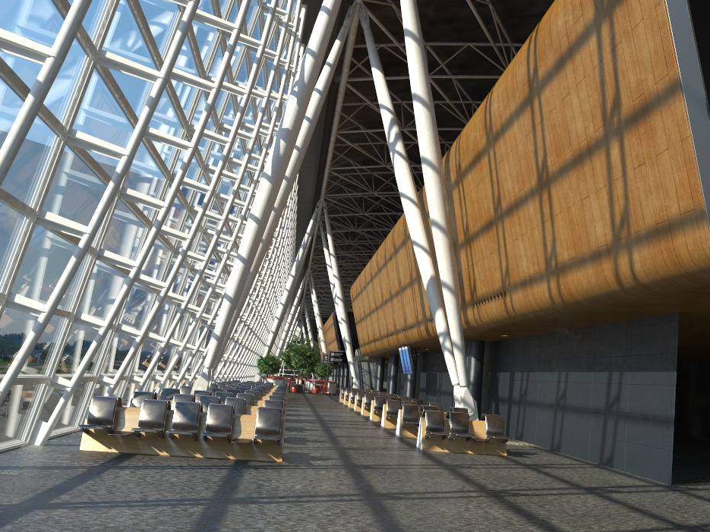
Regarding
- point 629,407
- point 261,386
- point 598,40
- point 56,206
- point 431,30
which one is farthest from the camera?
point 431,30

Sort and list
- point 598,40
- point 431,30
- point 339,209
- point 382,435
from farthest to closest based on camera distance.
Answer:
point 339,209 > point 431,30 > point 382,435 > point 598,40

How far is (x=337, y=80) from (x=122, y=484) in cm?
2558

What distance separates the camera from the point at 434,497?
8.39 m

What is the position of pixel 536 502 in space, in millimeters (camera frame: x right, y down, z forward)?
(2410, 3123, 8591)

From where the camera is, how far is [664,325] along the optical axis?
12.3 m

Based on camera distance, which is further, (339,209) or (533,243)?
(339,209)

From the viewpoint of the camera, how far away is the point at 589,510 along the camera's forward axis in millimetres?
8244

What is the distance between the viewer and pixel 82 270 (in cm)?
1104

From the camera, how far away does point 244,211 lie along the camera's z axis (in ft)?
65.0

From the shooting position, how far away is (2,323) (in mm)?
8719

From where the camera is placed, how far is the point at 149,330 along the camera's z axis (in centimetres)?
1716

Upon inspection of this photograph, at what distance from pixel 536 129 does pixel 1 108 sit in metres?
9.00

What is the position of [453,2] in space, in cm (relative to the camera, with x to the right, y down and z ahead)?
(411, -1087, 2934)

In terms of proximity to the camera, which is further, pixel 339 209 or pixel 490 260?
pixel 339 209

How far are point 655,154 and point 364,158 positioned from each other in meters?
40.5

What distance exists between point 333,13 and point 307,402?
834 inches

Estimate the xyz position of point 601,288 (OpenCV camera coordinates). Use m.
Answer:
(4.08, 0.37, 11.14)

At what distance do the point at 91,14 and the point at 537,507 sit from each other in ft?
27.3

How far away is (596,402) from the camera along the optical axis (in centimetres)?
1450

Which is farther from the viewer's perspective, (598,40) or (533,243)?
(533,243)

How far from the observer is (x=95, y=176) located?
10405 millimetres

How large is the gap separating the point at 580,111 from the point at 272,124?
1120cm
